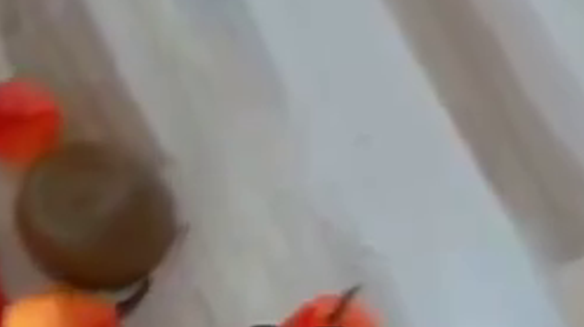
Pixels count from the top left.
0.1 m of clearance, enough for the brown ball located at <95, 210>? Return a boolean. Answer: true
